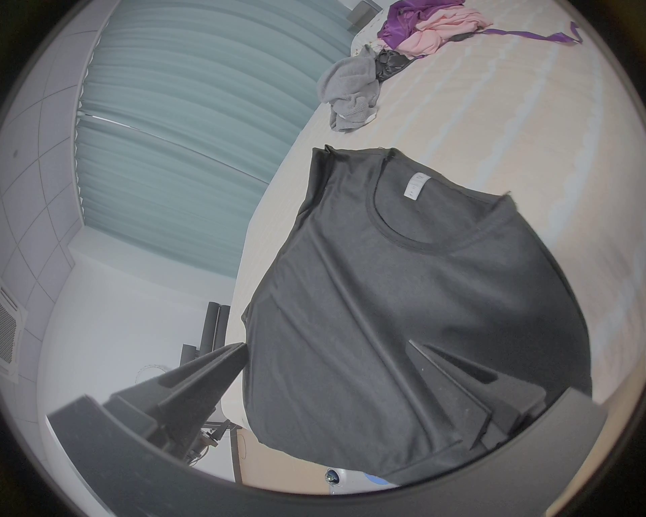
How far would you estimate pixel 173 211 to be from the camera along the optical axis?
1577 mm

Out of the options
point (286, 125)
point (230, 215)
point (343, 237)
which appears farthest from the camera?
point (230, 215)

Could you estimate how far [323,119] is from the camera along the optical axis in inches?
24.71

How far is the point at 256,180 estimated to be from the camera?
1.560 metres

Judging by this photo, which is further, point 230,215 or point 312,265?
point 230,215

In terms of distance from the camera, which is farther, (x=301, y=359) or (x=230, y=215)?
(x=230, y=215)

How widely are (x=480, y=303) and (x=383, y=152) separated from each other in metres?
0.231

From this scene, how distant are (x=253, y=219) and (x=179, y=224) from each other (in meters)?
1.255

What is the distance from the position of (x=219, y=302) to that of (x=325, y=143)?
2.456 m

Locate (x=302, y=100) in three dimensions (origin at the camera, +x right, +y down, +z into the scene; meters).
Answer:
(-0.163, -1.277, 1.107)

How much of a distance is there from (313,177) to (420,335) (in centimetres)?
34.1

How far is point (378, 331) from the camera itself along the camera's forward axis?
0.153 metres

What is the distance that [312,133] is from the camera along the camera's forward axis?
2.257 feet

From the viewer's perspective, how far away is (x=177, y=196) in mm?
1466

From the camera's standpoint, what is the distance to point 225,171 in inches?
56.27

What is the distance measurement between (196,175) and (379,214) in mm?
1909

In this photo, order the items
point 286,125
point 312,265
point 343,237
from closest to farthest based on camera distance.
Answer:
point 343,237
point 312,265
point 286,125

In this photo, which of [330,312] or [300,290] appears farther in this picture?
[300,290]

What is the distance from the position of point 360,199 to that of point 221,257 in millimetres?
2467

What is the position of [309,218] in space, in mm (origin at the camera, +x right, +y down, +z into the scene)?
(-28, -84, 363)

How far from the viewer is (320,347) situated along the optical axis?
0.211m

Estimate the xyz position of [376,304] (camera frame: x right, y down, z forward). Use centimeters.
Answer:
(5.4, 4.6, 16.8)

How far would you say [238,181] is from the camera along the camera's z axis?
1530 millimetres
